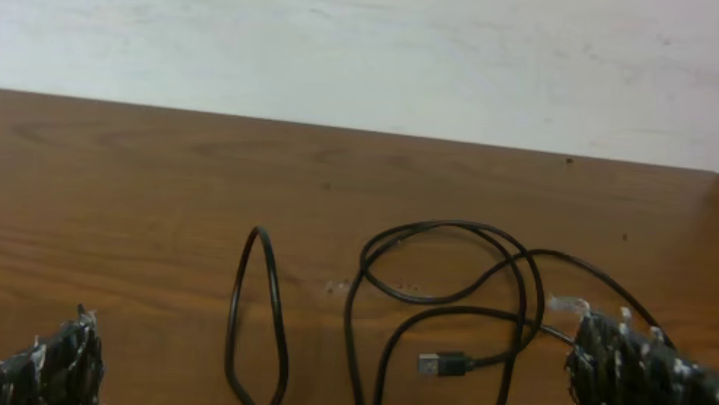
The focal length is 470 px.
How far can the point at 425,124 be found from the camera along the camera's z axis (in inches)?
24.57

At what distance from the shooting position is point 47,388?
78mm

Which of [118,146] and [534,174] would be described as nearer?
[118,146]

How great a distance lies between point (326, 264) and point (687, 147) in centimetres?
56.7

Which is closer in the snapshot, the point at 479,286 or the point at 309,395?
the point at 309,395

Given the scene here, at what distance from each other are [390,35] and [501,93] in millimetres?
163

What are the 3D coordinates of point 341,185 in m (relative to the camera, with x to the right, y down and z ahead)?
(-0.020, -0.018, 0.492)

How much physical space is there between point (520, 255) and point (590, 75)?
0.305 meters

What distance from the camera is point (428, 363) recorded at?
31.3 centimetres

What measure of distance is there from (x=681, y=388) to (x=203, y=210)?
0.393 meters

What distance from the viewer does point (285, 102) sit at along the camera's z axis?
0.590m

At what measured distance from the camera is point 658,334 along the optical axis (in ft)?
1.237

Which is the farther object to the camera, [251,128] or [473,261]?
[251,128]

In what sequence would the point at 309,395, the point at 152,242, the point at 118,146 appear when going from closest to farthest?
the point at 309,395 → the point at 152,242 → the point at 118,146

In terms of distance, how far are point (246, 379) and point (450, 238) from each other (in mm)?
234

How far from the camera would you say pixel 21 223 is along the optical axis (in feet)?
1.178

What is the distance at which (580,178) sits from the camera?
607mm

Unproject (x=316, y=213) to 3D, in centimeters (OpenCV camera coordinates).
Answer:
(-4.1, 1.0, 44.2)

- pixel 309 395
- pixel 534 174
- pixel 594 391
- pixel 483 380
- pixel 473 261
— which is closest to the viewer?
pixel 594 391

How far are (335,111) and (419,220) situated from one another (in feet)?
0.701

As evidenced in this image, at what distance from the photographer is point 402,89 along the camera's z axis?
0.596 m

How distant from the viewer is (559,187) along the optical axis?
1.878 feet

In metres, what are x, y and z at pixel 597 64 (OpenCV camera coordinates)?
(0.294, -0.171, 0.599)
